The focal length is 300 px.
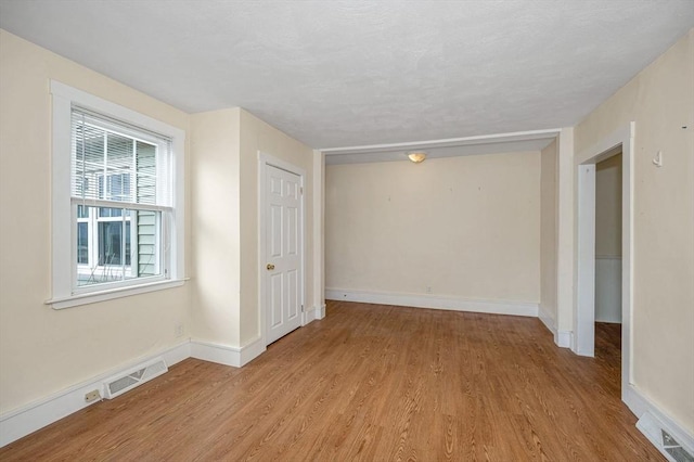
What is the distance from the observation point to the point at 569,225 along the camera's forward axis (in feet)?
11.1

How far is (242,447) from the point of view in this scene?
1841 millimetres

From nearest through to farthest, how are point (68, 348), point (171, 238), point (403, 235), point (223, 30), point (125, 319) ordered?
point (223, 30) → point (68, 348) → point (125, 319) → point (171, 238) → point (403, 235)

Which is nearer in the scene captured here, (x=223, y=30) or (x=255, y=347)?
(x=223, y=30)

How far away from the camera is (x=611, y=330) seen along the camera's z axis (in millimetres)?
3938

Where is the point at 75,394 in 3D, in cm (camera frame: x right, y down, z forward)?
(-198, 119, 216)

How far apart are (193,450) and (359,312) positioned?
10.6 feet

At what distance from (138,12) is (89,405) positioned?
2704 mm

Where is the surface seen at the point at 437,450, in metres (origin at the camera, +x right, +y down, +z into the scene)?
(0.55, 1.34, 1.80)

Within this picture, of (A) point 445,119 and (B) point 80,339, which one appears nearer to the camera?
(B) point 80,339

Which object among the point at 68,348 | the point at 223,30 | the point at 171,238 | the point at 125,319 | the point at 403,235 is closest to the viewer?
the point at 223,30

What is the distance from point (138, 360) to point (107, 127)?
6.60 ft

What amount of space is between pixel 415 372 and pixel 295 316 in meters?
1.81

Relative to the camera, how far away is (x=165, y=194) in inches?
115

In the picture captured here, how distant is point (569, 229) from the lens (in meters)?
3.39

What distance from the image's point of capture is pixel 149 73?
2262 mm

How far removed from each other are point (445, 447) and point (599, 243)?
4.10 metres

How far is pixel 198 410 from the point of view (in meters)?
2.21

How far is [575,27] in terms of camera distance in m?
1.69

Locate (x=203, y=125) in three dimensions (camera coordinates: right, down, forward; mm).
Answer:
(-1478, -1087, 3043)

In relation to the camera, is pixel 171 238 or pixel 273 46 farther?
pixel 171 238

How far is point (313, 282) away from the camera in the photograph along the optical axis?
177 inches

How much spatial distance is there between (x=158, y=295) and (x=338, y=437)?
2087mm
